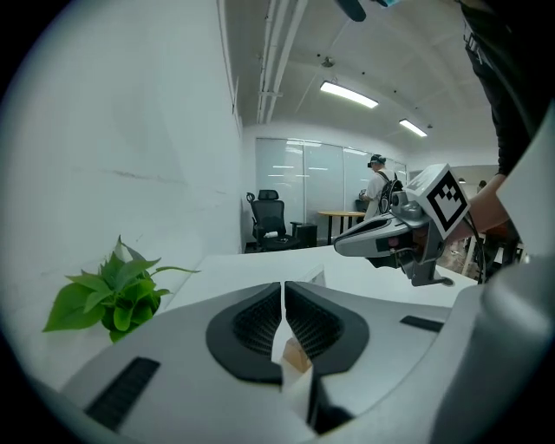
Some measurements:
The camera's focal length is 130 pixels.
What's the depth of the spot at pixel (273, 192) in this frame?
6.9 feet, roughly.

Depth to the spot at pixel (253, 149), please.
About 8.0 feet from the camera.

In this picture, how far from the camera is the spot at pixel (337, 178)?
Approximately 9.6 feet.

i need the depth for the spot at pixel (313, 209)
Approximately 9.7 feet.

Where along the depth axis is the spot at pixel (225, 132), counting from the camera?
Approximately 3.3 feet.

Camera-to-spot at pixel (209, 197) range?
2.2 feet, roughly.

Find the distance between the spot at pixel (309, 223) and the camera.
I'd estimate 9.3 feet.

